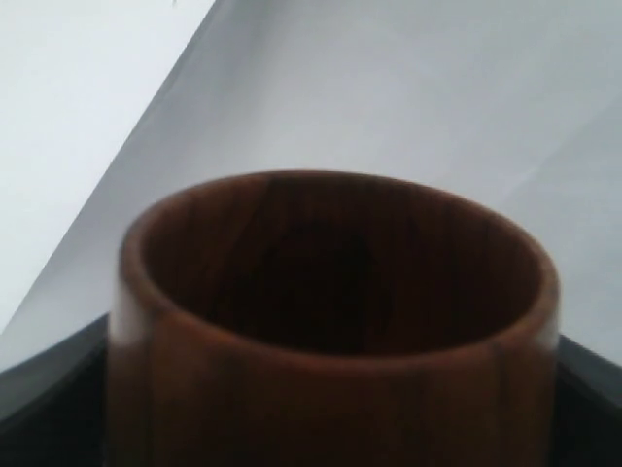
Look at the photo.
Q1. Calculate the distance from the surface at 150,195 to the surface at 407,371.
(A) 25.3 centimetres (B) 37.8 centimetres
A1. (B) 37.8 centimetres

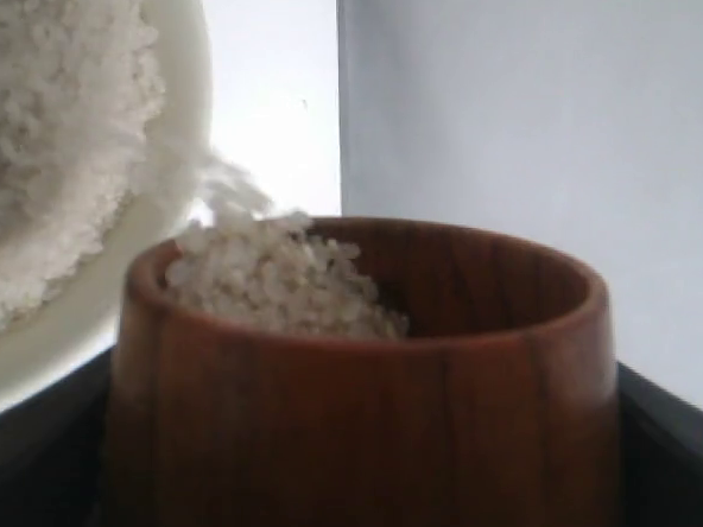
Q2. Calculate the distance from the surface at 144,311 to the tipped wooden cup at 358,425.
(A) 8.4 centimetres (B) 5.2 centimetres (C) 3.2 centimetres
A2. (C) 3.2 centimetres

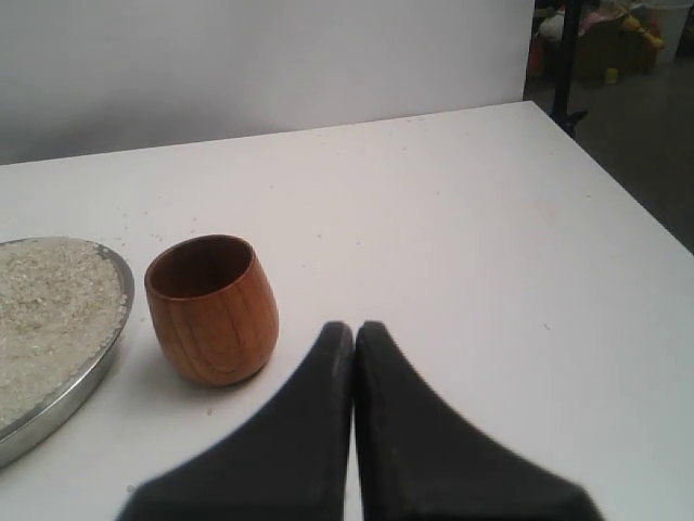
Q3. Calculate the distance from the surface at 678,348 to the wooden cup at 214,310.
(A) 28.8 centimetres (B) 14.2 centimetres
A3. (A) 28.8 centimetres

